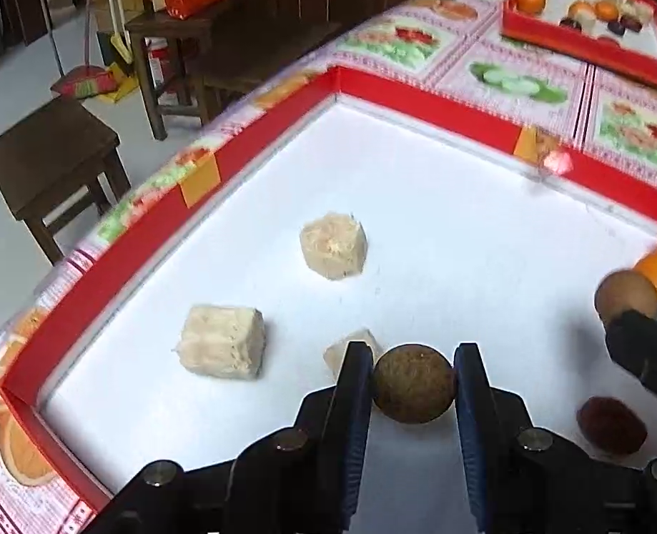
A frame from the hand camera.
Q: What's the extra depth of the point at (x=402, y=171) beyond the dark red date located at (x=611, y=423)?
1) 5.6 centimetres
2) 10.0 centimetres
A: 2
Q: Find the depth of the red-rimmed white tray located at (x=275, y=130).
1) 7.3 centimetres
2) 22.6 centimetres
3) 39.5 centimetres
4) 12.9 centimetres
A: 2
Q: Is the rough brown round fruit located at (x=415, y=384) nearer than 15 centimetres to the camera or not?
1) No
2) Yes
A: 2
Q: Depth to the point at (x=269, y=332), please.
1) 6.0 centimetres
2) 10.0 centimetres
3) 16.7 centimetres
4) 3.6 centimetres
A: 3
Q: The point at (x=559, y=357) is how far from the camera?
1) 8.2 centimetres
2) 15.5 centimetres
A: 2
Q: Q: distance between the red-rimmed white tray located at (x=275, y=130) and the point at (x=61, y=63)?
1) 377.1 centimetres
2) 158.8 centimetres
3) 103.1 centimetres
4) 244.7 centimetres
A: 4
Q: How far away does the point at (x=61, y=63) sit from the point where this was shot?
1) 190.5 centimetres
2) 270.6 centimetres
3) 134.1 centimetres
A: 1
